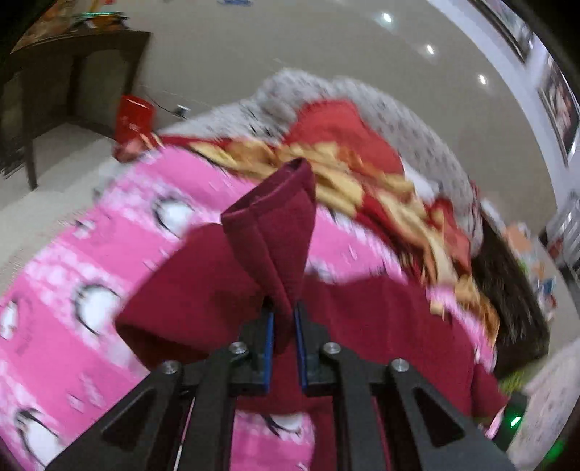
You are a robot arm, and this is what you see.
Is it the case that the spot at (261, 127) lies farther from the camera than the spot at (443, 264)? Format: JSON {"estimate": true}
Is it the case that the spot at (238, 432) lies farther from the camera than the spot at (454, 240)? Format: JSON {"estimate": false}
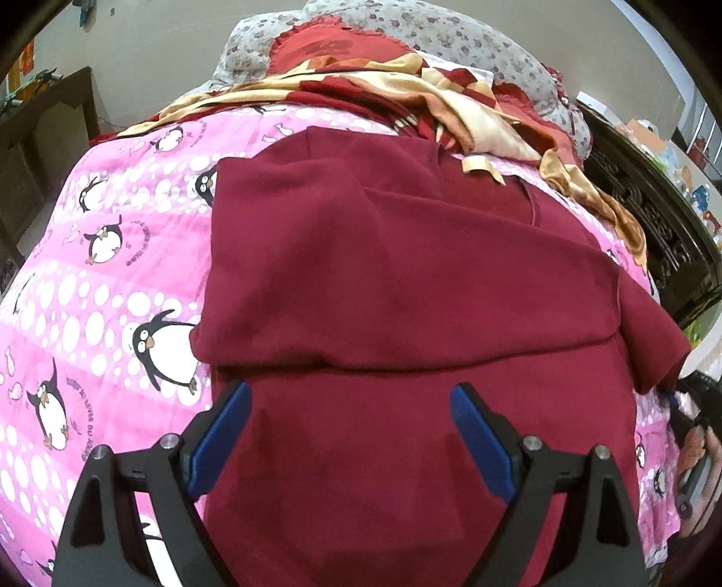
Is it the case that the spot at (521, 194) lies farther from the camera than the spot at (523, 396)? Format: JSON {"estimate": true}
Is it the case that the spot at (280, 386) lies farther from the camera than the spot at (467, 91)? Format: JSON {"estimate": false}
